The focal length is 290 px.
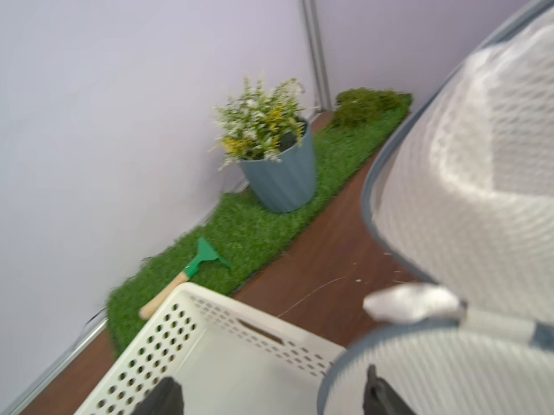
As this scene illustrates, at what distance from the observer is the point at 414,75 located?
2.076ft

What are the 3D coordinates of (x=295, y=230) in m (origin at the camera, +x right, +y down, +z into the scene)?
(0.031, 0.039, 0.486)

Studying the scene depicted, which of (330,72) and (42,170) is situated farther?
(330,72)

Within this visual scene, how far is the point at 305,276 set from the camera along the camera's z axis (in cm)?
42.0

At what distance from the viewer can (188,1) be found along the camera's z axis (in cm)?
48.8

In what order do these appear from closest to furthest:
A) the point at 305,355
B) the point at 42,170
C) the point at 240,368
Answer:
the point at 305,355
the point at 240,368
the point at 42,170

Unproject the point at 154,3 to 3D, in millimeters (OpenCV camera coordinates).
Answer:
(-189, -292, 448)

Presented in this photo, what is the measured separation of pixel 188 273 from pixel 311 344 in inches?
10.14

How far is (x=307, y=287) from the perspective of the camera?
0.40 m

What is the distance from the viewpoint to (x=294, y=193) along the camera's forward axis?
19.75 inches

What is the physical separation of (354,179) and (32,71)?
1.668 feet

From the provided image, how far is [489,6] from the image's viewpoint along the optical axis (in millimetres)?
502

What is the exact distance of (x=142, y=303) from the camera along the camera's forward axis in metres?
0.44

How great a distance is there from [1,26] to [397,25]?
2.079ft

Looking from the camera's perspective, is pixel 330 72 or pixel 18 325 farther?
pixel 330 72

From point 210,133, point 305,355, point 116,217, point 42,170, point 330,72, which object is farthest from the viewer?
point 330,72

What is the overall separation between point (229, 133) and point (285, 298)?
0.814ft

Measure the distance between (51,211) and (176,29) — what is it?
13.12 inches

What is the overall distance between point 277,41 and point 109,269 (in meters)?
0.56

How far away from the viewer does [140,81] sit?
46.1cm

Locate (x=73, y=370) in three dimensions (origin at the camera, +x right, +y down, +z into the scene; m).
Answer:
(-0.308, 0.231, 0.414)

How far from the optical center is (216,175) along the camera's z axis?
24.14 inches

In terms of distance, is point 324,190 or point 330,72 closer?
point 324,190
